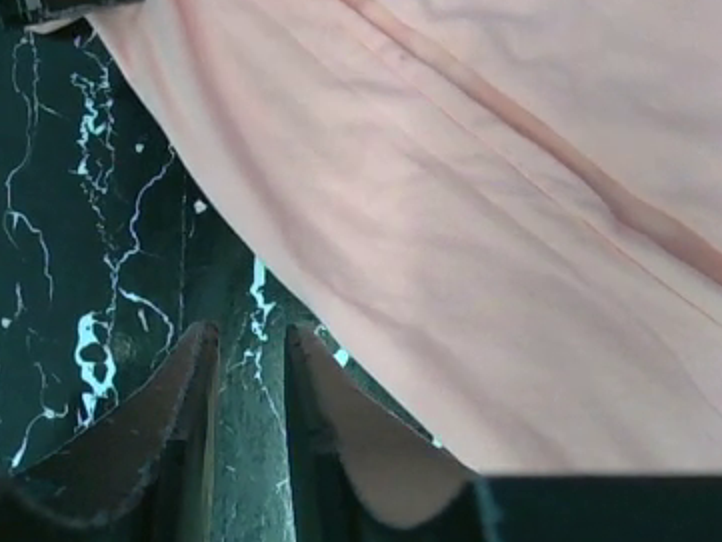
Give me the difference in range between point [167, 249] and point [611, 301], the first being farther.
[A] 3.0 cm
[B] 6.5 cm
B
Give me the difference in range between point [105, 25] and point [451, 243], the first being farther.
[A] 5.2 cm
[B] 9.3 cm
A
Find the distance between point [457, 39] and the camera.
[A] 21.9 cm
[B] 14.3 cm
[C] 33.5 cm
C
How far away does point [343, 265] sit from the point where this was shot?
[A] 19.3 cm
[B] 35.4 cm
B
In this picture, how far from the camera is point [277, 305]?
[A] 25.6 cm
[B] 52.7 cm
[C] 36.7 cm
C
